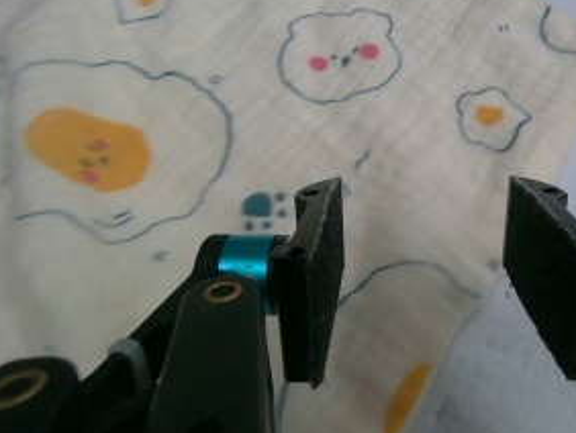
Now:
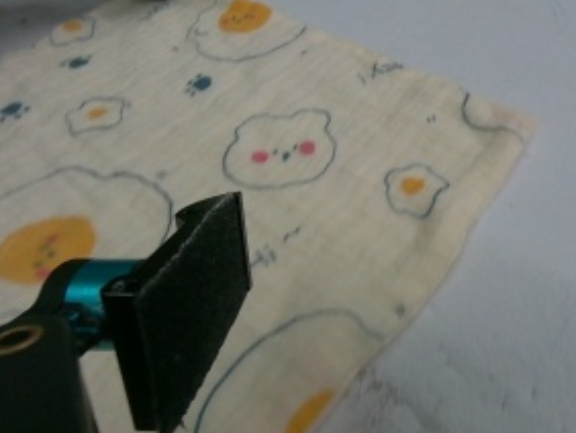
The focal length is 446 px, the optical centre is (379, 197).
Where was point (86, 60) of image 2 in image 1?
out of view
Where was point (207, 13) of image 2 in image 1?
out of view
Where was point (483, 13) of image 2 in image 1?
out of view
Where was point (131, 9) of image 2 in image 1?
out of view
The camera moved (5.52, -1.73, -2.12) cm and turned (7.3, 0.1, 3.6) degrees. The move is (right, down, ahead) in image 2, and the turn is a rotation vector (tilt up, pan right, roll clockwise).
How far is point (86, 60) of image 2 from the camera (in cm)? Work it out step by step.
Match in image 1: out of view, so can't triangulate
Estimated depth ≈ 26.3 cm
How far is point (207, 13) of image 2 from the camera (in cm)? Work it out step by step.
Match in image 1: out of view, so can't triangulate
Estimated depth ≈ 29.2 cm
